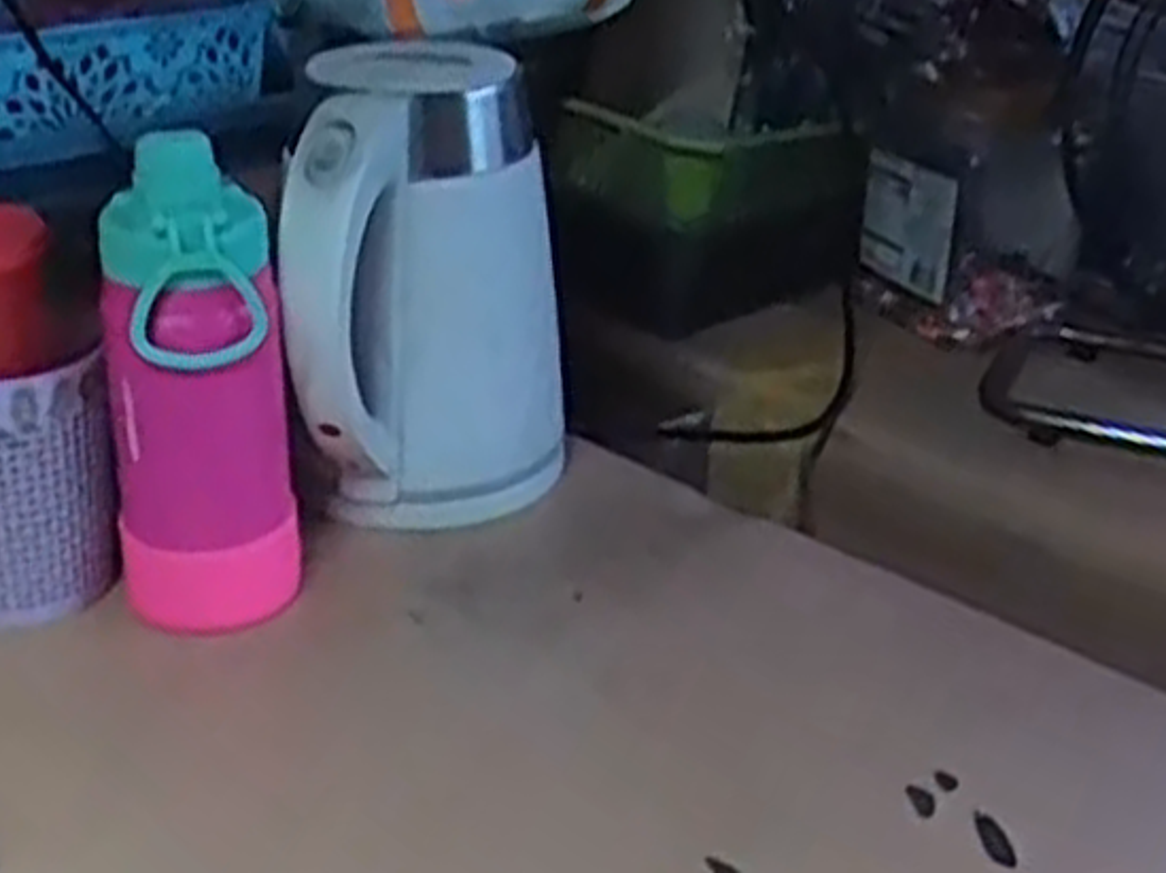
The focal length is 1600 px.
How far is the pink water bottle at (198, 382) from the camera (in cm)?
67.4
